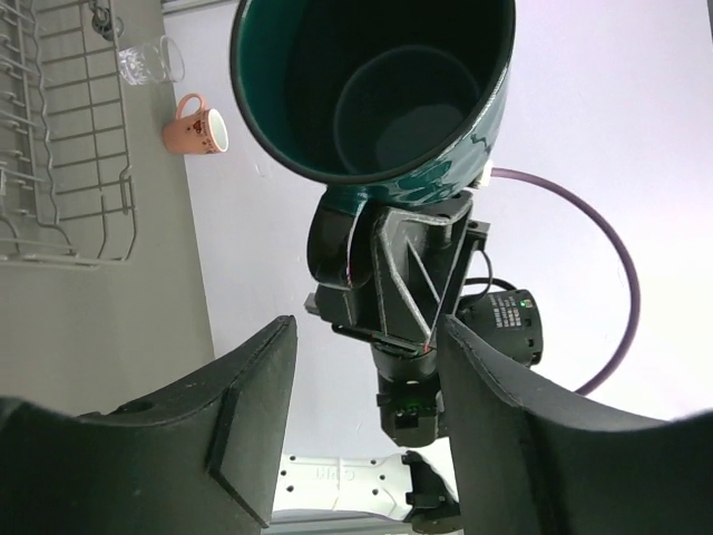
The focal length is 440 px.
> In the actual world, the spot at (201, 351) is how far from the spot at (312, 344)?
They're about 19.9 centimetres apart.
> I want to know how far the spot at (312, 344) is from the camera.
Around 82.2 centimetres.
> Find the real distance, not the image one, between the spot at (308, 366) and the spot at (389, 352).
Somewhere around 56.1 centimetres.
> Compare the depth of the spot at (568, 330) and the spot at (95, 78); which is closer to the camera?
That would be the spot at (95, 78).
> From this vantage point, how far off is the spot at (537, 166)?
I'd estimate 75.1 centimetres.
